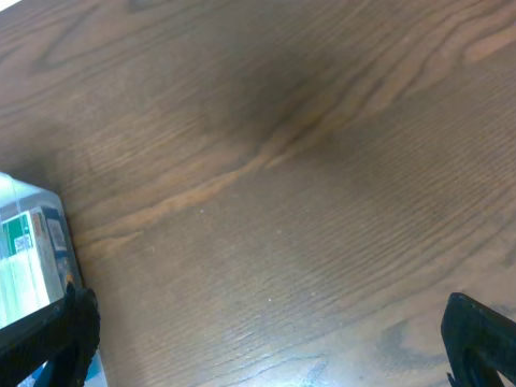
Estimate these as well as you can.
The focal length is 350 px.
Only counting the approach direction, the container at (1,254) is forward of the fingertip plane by 18.1cm.
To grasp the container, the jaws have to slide left.
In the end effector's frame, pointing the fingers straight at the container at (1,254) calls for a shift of 23.8cm left and 10.5cm down.
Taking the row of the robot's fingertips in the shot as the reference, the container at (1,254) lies above it.
